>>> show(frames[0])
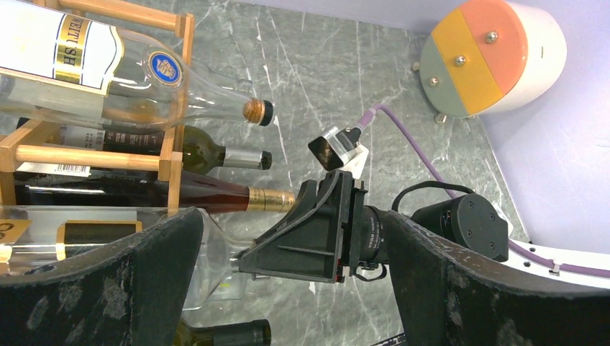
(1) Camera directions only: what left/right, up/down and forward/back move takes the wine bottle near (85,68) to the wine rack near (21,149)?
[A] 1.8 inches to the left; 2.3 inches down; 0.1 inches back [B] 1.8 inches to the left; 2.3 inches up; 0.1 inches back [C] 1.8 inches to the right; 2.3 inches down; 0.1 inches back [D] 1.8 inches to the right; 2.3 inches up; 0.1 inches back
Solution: [A] 1.8 inches to the left; 2.3 inches down; 0.1 inches back
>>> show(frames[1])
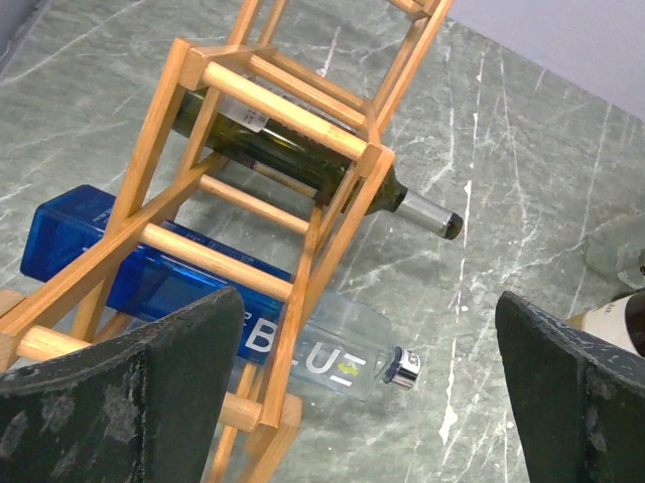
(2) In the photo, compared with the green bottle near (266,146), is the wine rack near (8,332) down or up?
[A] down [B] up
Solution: [A] down
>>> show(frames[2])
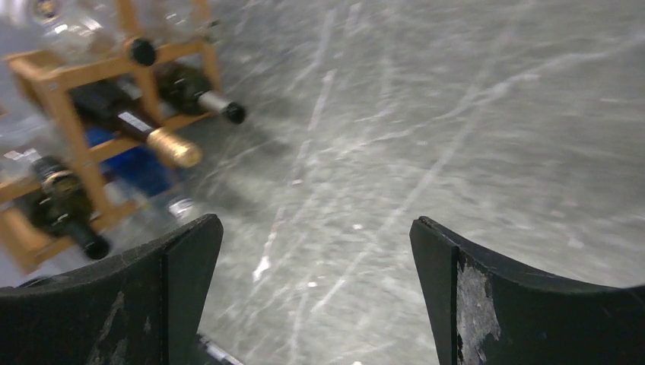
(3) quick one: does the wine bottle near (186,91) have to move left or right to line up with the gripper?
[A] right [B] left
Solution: [A] right
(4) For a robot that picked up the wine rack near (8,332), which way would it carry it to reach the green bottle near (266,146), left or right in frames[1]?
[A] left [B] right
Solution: [B] right
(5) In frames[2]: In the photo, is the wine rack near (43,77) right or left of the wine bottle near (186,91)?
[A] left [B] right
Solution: [A] left
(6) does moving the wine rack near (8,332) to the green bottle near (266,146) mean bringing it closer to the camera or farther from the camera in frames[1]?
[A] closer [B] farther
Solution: [B] farther
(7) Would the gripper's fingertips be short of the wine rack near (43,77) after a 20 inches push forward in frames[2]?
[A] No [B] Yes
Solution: [A] No
